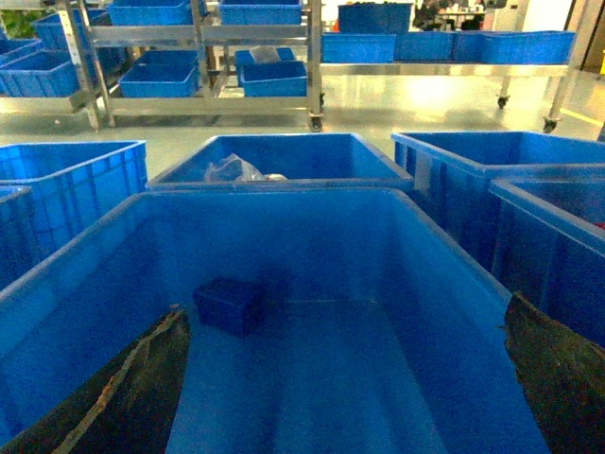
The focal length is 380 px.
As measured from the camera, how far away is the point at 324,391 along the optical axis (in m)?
0.376

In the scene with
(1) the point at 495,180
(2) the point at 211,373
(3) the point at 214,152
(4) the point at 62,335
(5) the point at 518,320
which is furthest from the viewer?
(3) the point at 214,152

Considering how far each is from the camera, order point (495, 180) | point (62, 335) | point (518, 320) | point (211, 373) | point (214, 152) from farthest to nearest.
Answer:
point (214, 152) > point (495, 180) > point (211, 373) > point (62, 335) > point (518, 320)

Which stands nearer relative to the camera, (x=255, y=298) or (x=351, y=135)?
(x=255, y=298)

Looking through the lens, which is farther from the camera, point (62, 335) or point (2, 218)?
point (2, 218)

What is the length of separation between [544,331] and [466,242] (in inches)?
20.06

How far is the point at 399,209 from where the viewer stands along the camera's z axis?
42.3cm

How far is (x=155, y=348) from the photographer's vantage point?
0.081 m

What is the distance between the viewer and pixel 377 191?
46.4 centimetres

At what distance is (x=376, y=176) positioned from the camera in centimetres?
65.7

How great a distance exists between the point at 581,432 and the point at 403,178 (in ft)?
1.470

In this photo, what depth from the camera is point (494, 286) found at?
24.4 cm

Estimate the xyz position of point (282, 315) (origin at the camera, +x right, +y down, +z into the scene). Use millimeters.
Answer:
(-37, 101, 482)

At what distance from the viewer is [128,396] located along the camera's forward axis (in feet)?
0.235

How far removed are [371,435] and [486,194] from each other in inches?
13.11

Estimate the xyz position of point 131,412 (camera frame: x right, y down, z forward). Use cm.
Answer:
(-3.4, 3.4, 7.3)

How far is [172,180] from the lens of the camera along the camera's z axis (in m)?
0.556

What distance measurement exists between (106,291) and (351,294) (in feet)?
0.941

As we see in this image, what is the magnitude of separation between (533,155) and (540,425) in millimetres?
971

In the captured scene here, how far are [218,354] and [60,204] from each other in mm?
365

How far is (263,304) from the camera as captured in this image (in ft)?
1.550

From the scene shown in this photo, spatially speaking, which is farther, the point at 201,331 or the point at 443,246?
the point at 201,331

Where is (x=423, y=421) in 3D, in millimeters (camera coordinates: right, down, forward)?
(99, 166, 339)
